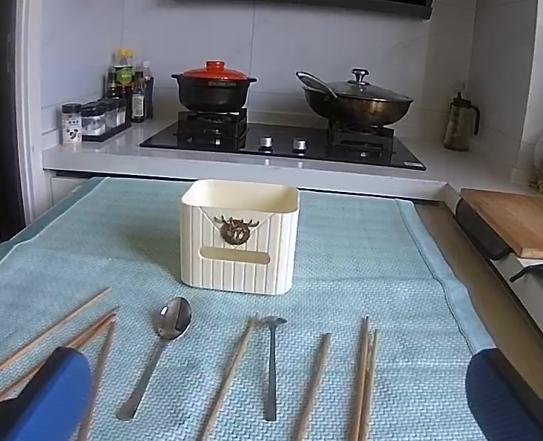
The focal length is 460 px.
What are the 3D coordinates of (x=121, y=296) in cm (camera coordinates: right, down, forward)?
(-21.2, 10.7, 61.4)

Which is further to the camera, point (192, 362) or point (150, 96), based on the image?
point (150, 96)

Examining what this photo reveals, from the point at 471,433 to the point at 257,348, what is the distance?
10.44 inches

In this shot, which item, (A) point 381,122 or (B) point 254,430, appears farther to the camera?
(A) point 381,122

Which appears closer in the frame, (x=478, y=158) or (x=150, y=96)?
(x=478, y=158)

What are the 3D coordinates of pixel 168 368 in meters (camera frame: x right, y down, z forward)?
(-0.115, 0.165, 0.479)

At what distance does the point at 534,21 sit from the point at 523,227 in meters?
0.64

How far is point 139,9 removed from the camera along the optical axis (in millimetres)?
1490

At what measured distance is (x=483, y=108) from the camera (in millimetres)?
1349

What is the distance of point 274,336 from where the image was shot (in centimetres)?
55.4

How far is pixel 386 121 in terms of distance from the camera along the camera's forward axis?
4.063 feet

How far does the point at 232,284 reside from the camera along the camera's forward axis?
64.3cm

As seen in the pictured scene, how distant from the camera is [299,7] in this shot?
1.46 metres

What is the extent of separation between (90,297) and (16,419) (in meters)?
0.56

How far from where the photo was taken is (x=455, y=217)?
99.2cm

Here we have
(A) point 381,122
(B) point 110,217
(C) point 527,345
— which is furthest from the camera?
(A) point 381,122

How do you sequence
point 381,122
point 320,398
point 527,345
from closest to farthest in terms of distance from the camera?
point 320,398, point 527,345, point 381,122

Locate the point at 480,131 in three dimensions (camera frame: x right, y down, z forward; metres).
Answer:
(0.685, -0.291, 1.368)

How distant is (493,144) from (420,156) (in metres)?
0.24

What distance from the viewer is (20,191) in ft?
3.51

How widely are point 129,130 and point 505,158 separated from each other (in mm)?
1133

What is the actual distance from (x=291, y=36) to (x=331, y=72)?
0.622ft

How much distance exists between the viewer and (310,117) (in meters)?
1.60
